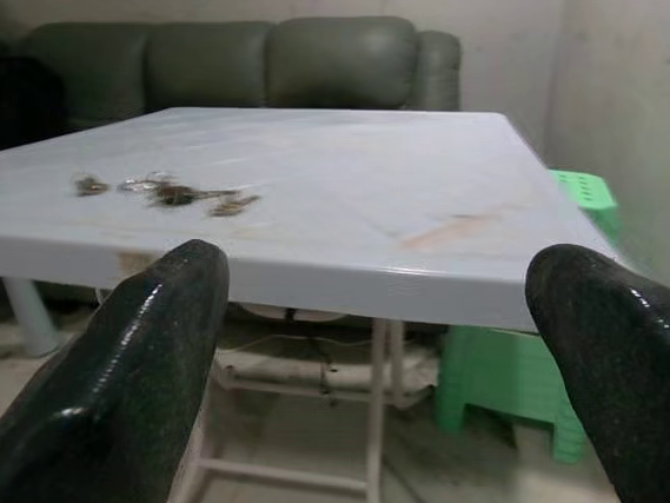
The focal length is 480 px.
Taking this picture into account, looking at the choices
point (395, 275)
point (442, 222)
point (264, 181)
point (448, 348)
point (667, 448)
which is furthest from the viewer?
point (448, 348)

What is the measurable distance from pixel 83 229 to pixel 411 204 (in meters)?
0.30

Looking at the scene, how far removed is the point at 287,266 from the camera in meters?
0.35

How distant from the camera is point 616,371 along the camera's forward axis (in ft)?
0.23

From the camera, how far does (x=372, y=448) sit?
0.84 metres

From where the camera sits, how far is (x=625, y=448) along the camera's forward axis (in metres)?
0.07

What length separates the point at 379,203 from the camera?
47.6cm

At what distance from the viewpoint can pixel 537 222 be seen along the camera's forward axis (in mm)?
418

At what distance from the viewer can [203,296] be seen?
0.283 feet

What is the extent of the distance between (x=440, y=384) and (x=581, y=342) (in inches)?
43.10

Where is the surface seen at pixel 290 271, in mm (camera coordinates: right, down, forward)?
(-33, 15, 354)

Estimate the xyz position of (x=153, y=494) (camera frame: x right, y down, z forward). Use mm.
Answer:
(-26, 34, 69)

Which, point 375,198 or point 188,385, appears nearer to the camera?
point 188,385

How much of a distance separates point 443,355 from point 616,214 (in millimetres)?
472

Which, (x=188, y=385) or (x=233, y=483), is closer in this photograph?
(x=188, y=385)

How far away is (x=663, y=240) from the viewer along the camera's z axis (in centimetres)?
88.0

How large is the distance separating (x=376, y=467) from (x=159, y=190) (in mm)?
611

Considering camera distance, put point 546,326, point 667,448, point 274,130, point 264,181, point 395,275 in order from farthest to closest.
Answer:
point 274,130 → point 264,181 → point 395,275 → point 546,326 → point 667,448

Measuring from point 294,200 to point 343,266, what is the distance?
161 mm

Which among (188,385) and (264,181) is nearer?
(188,385)

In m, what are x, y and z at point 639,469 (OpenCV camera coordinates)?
(0.044, 0.031, 0.068)

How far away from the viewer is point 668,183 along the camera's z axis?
0.88 m
